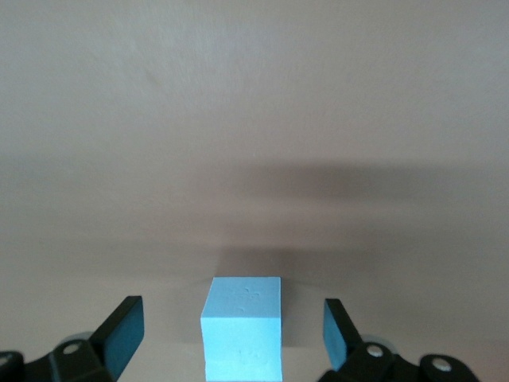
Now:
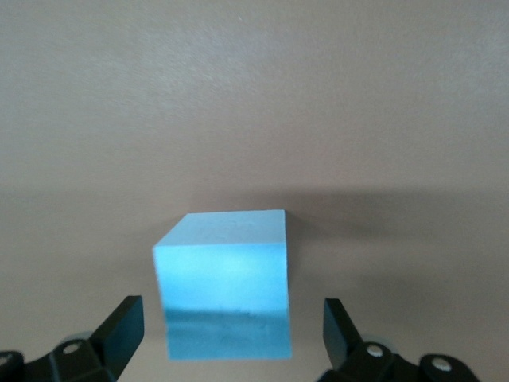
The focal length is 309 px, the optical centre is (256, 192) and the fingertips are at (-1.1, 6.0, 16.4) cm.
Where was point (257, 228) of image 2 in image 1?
[262, 299]
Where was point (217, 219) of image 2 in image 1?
[235, 286]
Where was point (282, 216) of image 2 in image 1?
[279, 285]
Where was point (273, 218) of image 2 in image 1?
[272, 288]
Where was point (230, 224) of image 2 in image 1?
[244, 293]
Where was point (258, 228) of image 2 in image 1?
[263, 299]
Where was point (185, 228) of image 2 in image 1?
[216, 297]
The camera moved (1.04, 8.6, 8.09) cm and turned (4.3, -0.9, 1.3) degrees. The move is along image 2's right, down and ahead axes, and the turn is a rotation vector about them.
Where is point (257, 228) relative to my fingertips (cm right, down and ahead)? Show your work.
In image 1: (262, 299)
Lens distortion: small
Without the rotation = (262, 299) rotated by (-4.3, 0.9, -1.3) degrees = (270, 326)
Parallax in y = 326 - 228 = 98 px
Pixels from centre = 326 - 192 = 134 px
Depth = (focal length · move down - pixels from centre · move ahead) / parallax = (309 · 8.6 - 134 · 8.09) / 98 = (2657.4 - 1084.06) / 98 = 1573.34 / 98 = 16.1 cm
Right of the camera = (x - centre x) · depth / focal length = (257 - 256) · 16.1 / 309 = 0.1 cm
Down from the camera = (y - centre y) · depth / focal length = (228 - 192) · 16.1 / 309 = 1.9 cm
From the fingertips = (right, down, depth) - fingertips = (0.1, 1.9, 16.1) - (-1.1, 6.0, 16.4) = (1.2, -4.1, -0.3) cm
Between the fingers? no
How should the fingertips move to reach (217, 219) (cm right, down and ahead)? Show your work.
In image 1: (235, 286)
Lens distortion: small
Without the rotation = (235, 286) rotated by (-4.3, 0.9, -1.3) degrees = (242, 312)
Parallax in y = 312 - 219 = 93 px
Pixels from centre = 312 - 192 = 120 px
Depth = (focal length · move down - pixels from centre · move ahead) / parallax = (309 · 8.6 - 120 · 8.09) / 93 = (2657.4 - 970.8) / 93 = 1686.6 / 93 = 18.1 cm
Right of the camera = (x - centre x) · depth / focal length = (217 - 256) · 18.1 / 309 = -2.3 cm
Down from the camera = (y - centre y) · depth / focal length = (219 - 192) · 18.1 / 309 = 1.6 cm
From the fingertips = (right, down, depth) - fingertips = (-2.3, 1.6, 18.1) - (-1.1, 6.0, 16.4) = (-1.2, -4.4, 1.7) cm
Between the fingers? no
